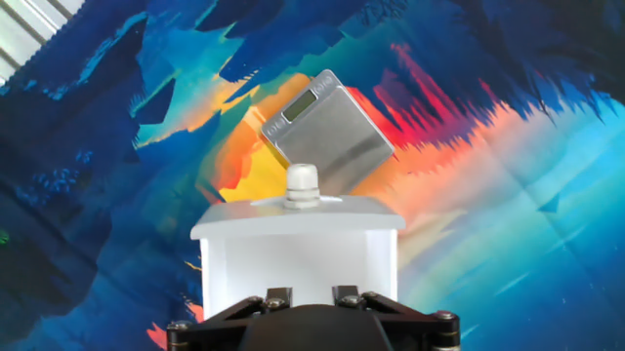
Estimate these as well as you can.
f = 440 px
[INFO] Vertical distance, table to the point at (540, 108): 0 mm
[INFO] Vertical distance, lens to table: 537 mm
